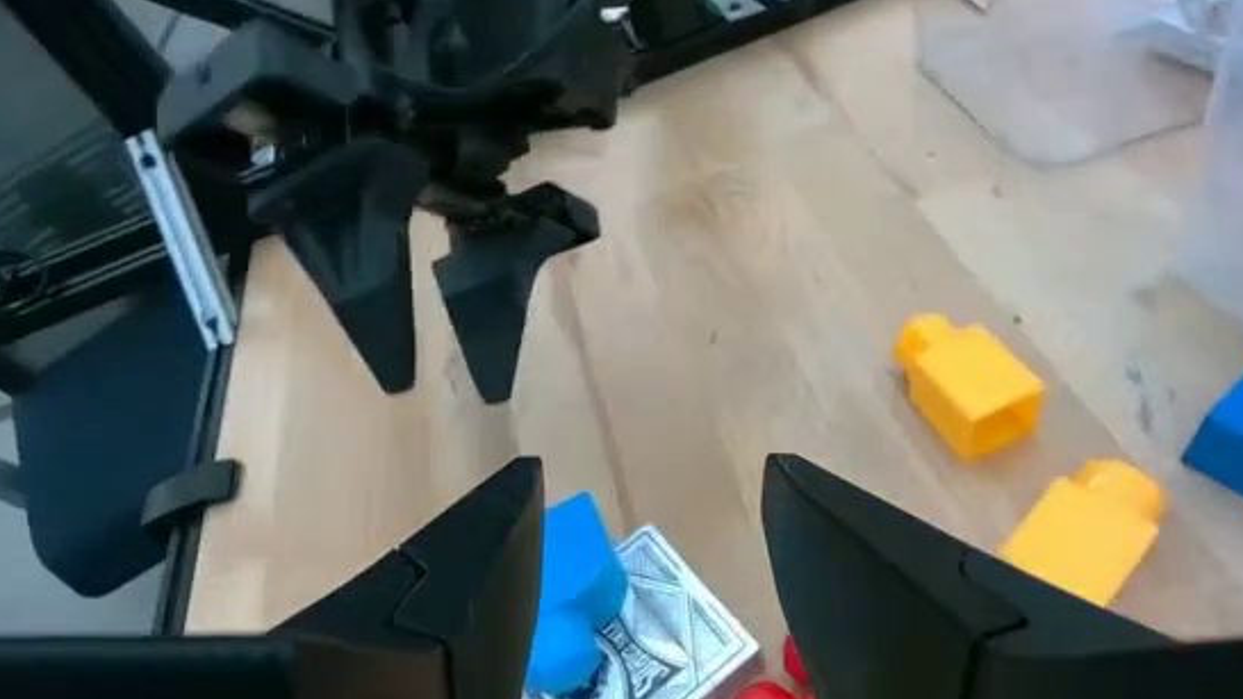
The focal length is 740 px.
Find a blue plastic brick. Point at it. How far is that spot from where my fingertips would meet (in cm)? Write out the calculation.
Where the fingertips would meet: pixel (650, 482), depth ≈ 10.9 cm
Blue plastic brick: pixel (583, 577), depth ≈ 26.1 cm
Ahead = object depth − fingertip depth = 26.1 − 10.9 = 15.2 cm
Right of the fingertips ≈ -0.9 cm
Down from the fingertips ≈ 5.9 cm
Total distance = √(ahead² + right² + down²) = √(15.2² + (-0.9)² + 5.9²) = 16.3 cm
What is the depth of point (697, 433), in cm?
34.0
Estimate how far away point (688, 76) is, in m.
0.531
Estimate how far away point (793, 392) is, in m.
0.338
